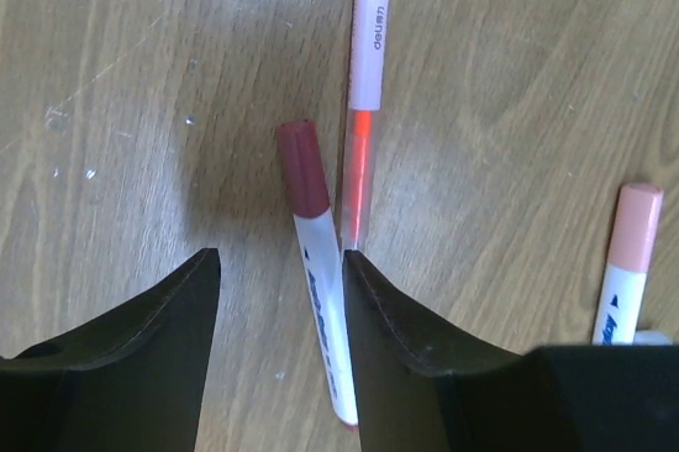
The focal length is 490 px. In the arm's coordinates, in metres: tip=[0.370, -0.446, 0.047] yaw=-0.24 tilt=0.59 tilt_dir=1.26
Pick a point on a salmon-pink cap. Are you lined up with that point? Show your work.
Salmon-pink cap: at (631, 242)
Where the gripper would land: (280, 234)
Error right in the image: about 0.123 m
Error up in the image: about -0.003 m
Image right, in the arm's axes = (cos(yaw), sin(yaw)) = (cos(-0.24), sin(-0.24)) = (0.971, -0.238)
Image up, in the arm's axes = (-sin(yaw), cos(yaw)) = (0.238, 0.971)
Move = error right * image right + error up * image up = 0.123 * (0.971, -0.238) + (-0.003) * (0.238, 0.971) = (0.119, -0.032) m
Target = tip + move = (0.370, -0.446) + (0.119, -0.032) = (0.489, -0.478) m
Distance to move = sqrt(0.119^2 + (-0.032)^2) = 0.123 m
Lined up (within 0.02 m)? 0.123 >= 0.02, so no
